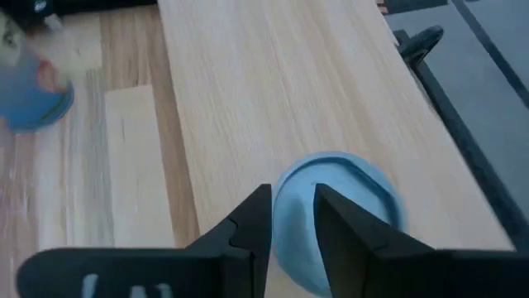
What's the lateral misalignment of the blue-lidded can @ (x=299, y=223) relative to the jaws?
0.005m right
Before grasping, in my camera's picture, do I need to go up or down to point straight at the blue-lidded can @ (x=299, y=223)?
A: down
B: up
A: down
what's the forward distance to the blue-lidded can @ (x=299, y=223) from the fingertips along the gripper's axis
0.016m
